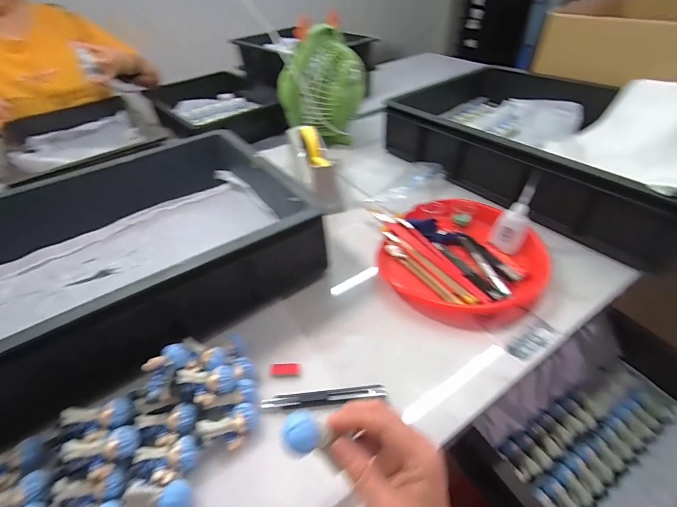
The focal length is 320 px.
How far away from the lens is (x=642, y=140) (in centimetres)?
59.5

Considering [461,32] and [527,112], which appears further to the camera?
[461,32]

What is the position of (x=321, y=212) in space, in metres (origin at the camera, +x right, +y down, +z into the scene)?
(-0.023, -0.056, 0.436)

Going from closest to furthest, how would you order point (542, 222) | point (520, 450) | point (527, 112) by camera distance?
1. point (520, 450)
2. point (542, 222)
3. point (527, 112)

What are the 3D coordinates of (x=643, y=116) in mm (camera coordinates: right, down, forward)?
(569, -255, 606)

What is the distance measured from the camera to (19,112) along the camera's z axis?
2.840 ft

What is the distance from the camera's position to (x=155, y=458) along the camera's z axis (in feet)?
1.04

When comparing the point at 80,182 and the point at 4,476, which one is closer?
the point at 4,476

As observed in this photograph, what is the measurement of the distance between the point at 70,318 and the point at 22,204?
382mm

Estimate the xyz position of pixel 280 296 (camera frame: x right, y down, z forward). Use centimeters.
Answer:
(-8.6, 6.4, 48.0)

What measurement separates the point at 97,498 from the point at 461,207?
1.958 ft

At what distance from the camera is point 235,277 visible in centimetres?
41.5

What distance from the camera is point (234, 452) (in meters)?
0.33

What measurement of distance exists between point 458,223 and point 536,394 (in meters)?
0.31

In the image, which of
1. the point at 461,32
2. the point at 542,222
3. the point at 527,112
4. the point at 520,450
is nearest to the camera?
the point at 520,450

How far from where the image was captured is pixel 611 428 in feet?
1.78

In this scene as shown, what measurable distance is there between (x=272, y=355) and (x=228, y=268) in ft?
0.40

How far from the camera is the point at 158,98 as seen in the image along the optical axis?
1.03m

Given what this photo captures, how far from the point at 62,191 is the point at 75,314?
37.7 centimetres

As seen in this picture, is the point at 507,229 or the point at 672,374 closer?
the point at 507,229

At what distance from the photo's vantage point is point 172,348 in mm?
356

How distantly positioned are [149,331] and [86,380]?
0.09 m

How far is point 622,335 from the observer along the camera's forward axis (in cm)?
62.8
